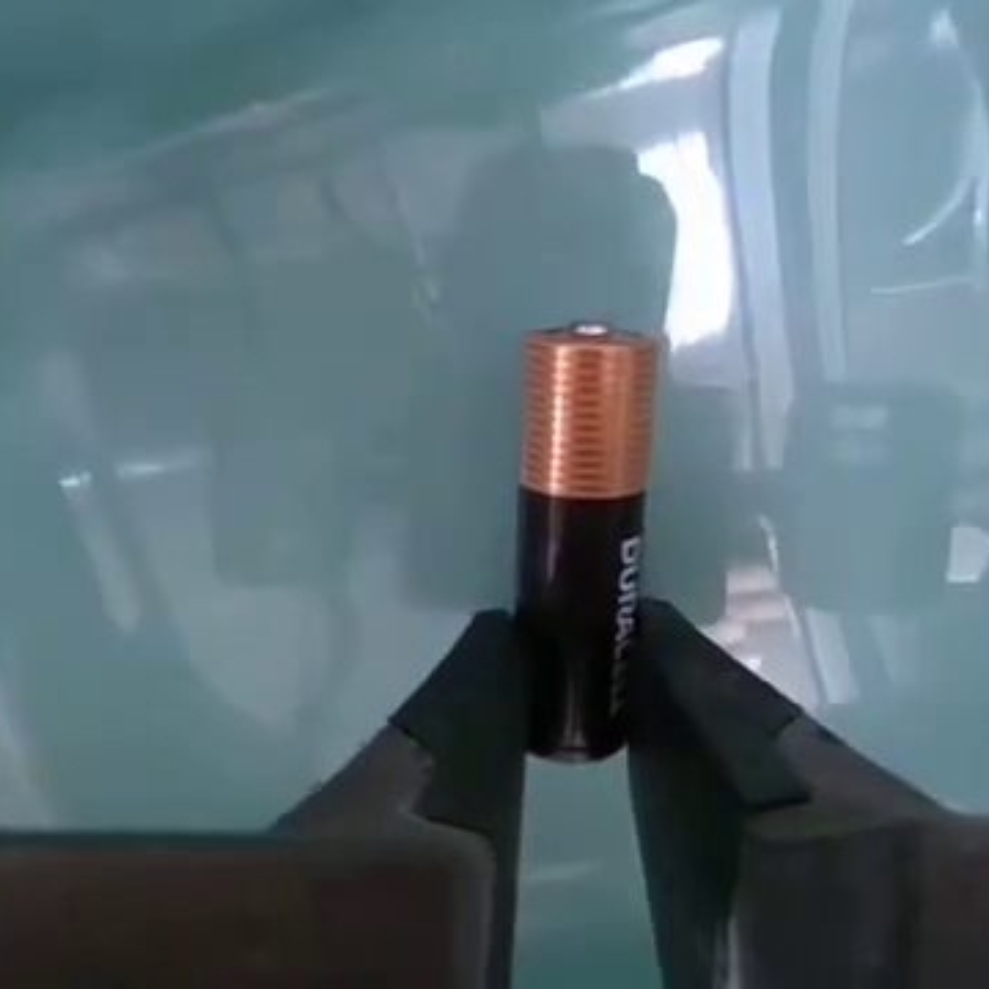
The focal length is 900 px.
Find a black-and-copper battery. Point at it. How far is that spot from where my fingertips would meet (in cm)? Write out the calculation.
Where the fingertips would meet: at (549, 654), depth ~ 10.9 cm
Black-and-copper battery: at (592, 361), depth ~ 8.8 cm
Forward = object depth - fingertip depth = 8.8 - 10.9 = -2.1 cm
Right of the fingertips ~ 0.2 cm
Down from the fingertips ~ -3.2 cm
Total distance = sqrt(forward**2 + right**2 + down**2) = sqrt((-2.1)**2 + 0.2**2 + (-3.2)**2) = 3.8 cm
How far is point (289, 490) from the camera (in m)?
0.11
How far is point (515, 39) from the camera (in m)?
0.10
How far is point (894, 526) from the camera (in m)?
0.11
